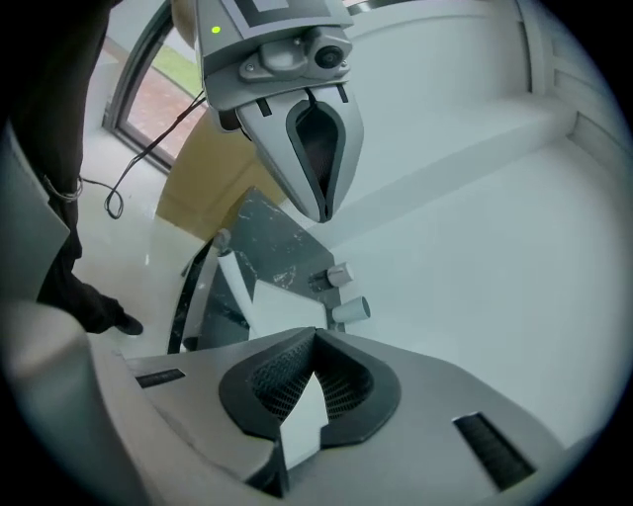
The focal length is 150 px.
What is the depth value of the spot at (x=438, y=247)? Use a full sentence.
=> The estimated depth of the spot at (x=438, y=247) from the camera is 53.5 cm.
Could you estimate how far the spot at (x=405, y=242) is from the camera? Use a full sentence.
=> The camera sees the spot at (x=405, y=242) at a depth of 64.3 cm.
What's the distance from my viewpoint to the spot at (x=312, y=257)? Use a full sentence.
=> In camera coordinates, the spot at (x=312, y=257) has a depth of 66.4 cm.
